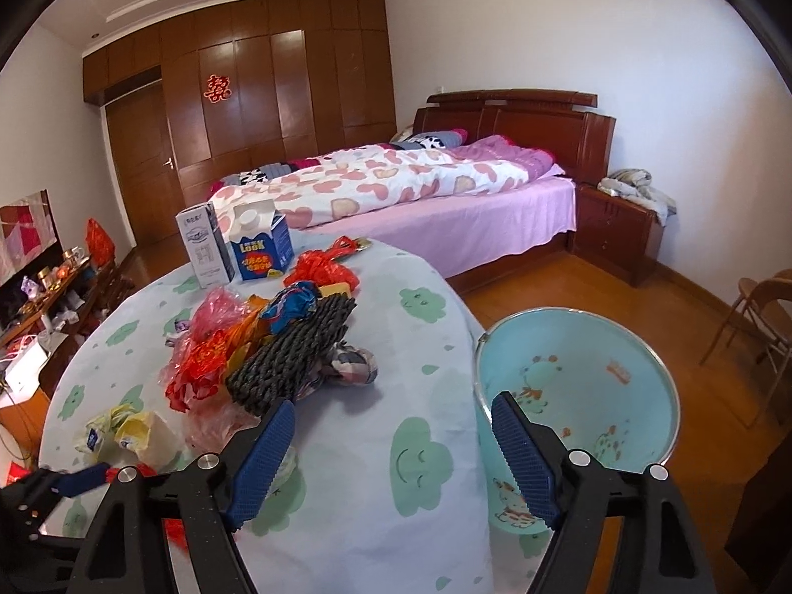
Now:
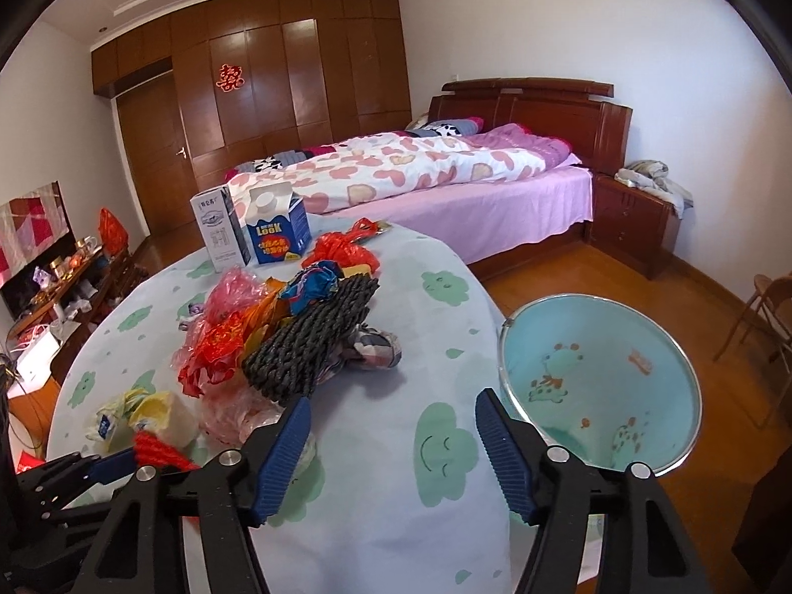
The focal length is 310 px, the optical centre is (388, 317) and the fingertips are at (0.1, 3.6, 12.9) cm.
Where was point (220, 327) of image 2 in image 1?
[205, 345]
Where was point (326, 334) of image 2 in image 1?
[305, 352]
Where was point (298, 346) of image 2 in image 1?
[278, 364]
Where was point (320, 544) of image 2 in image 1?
[303, 552]
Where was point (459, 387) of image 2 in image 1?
[433, 402]
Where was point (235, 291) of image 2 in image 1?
[219, 310]
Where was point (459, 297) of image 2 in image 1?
[435, 313]
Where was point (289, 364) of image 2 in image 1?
[270, 381]
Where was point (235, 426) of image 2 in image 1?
[219, 439]
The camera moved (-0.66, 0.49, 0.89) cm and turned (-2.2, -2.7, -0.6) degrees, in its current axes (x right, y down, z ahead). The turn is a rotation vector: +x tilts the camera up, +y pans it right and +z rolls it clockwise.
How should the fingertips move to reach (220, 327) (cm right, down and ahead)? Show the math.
In image 1: (205, 345)
Lens distortion: too large to triangulate
Depth by eye ≈ 20.2 cm
Right of the camera ≈ -12.2 cm
Down from the camera ≈ 0.7 cm
From the fingertips = (right, down, depth) − fingertips = (-12.2, 0.7, 20.2) − (0.1, 3.6, 12.9) = (-12.3, -2.9, 7.3) cm
Between the fingers? no
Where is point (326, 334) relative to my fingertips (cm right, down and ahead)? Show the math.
In image 1: (305, 352)
Lens distortion: small
With the camera's turn undone = (305, 352) rotated by (2.2, 2.7, 0.6) degrees = (320, 339)
Disparity in x = 320 − 326 = -6 px, too small to triangulate
Depth by eye ≈ 20.3 cm
Right of the camera = (x − centre x) × depth ÷ focal length = (326 − 388) × 20.3 ÷ 310 = -4.1 cm
Down from the camera = (y − centre y) × depth ÷ focal length = (334 − 317) × 20.3 ÷ 310 = 1.1 cm
From the fingertips = (right, down, depth) − fingertips = (-4.1, 1.1, 20.3) − (0.1, 3.6, 12.9) = (-4.2, -2.5, 7.4) cm
Between the fingers? no
